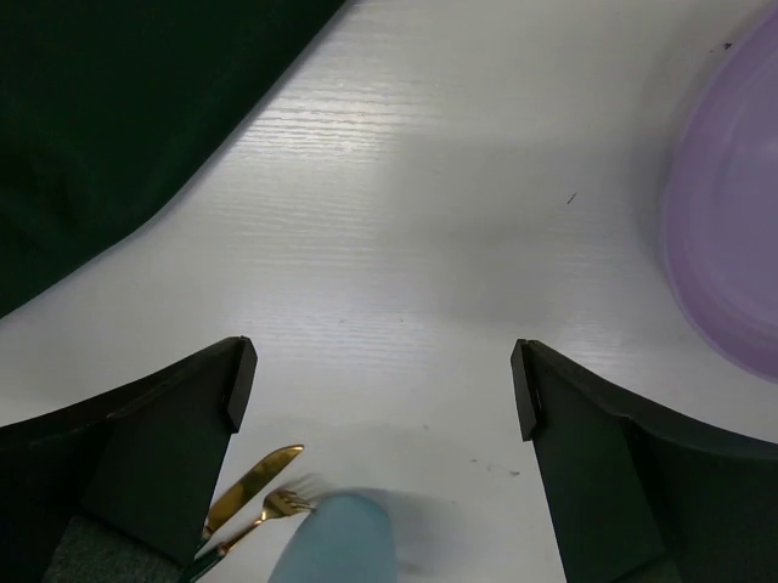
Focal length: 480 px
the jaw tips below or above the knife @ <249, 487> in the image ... above
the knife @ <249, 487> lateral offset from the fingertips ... left by 100 millimeters
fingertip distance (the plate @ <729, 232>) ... 193 millimeters
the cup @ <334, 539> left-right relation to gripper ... left
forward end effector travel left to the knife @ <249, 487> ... 26 millimeters
